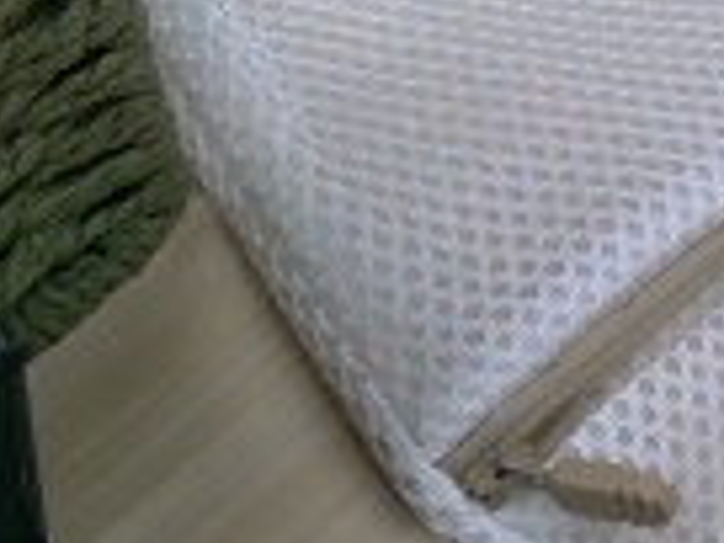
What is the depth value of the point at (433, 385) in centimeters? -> 16.6 centimetres
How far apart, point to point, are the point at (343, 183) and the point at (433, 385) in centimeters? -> 3.5 centimetres
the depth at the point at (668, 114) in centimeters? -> 18.0 centimetres
